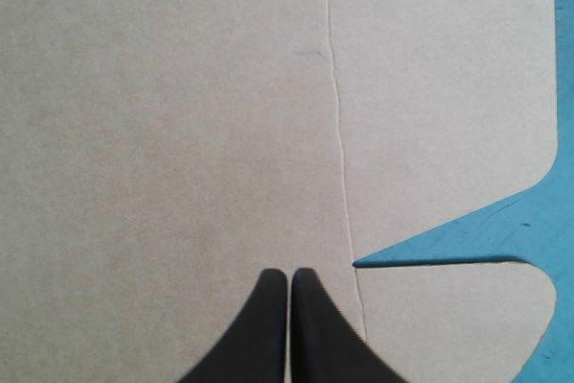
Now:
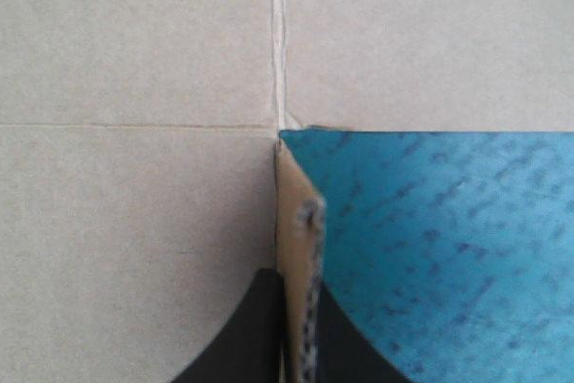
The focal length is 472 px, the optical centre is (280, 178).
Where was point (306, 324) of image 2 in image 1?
on the gripper
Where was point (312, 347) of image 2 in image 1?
on the gripper
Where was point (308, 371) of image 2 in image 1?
on the gripper
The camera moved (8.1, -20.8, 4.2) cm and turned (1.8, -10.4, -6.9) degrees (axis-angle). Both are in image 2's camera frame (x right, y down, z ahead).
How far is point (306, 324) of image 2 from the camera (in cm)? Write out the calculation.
In image 1: it moves with the camera, so can't triangulate
Depth by eye ≈ 8.9 cm
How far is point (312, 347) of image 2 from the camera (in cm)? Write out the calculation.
In image 1: it moves with the camera, so can't triangulate
Depth by eye ≈ 8.3 cm
